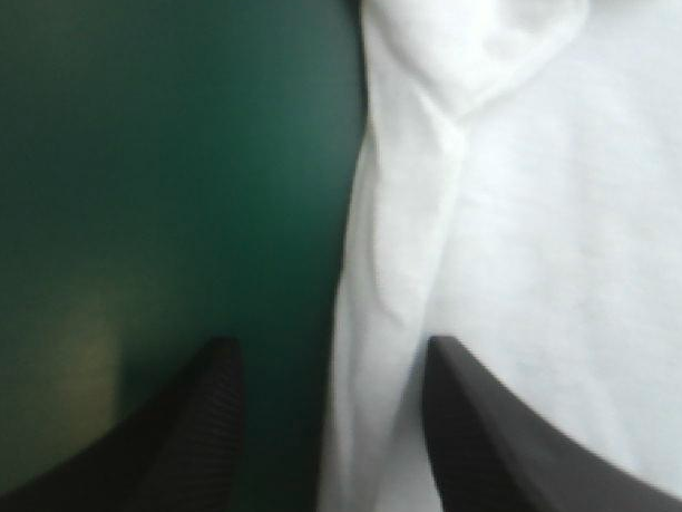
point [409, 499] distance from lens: 128 millimeters
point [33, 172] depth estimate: 127 millimeters
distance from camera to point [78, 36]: 126 millimeters
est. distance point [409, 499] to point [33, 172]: 114 millimeters
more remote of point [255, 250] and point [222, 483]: point [255, 250]
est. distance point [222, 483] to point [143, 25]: 101 millimeters
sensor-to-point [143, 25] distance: 126 millimeters
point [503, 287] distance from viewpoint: 131 millimeters
